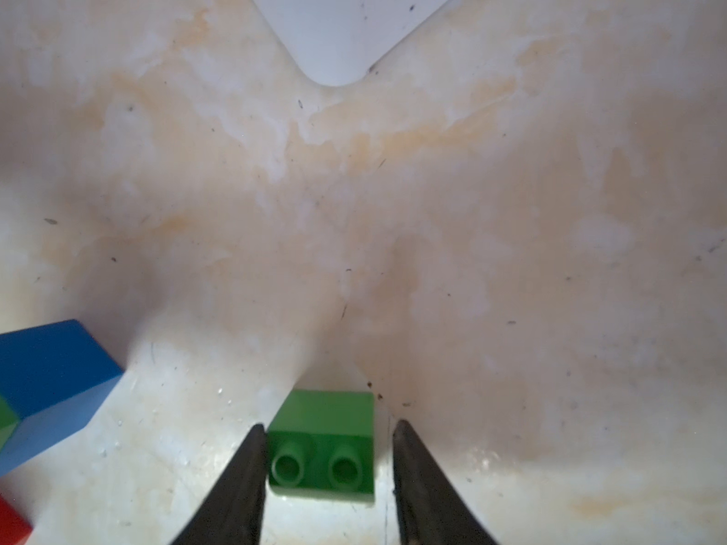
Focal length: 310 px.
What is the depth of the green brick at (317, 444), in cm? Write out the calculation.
Actual span ≈ 3.0 cm
Edge pixels: (267, 444), (373, 444)
Span in the image = 373 - 267 = 106 px
Distance = focal length × actual span / span in the image = 310 × 3.0 / 106 = 8.8 cm
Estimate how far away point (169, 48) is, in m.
0.125
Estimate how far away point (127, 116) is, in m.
0.128
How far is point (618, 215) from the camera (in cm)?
10.2
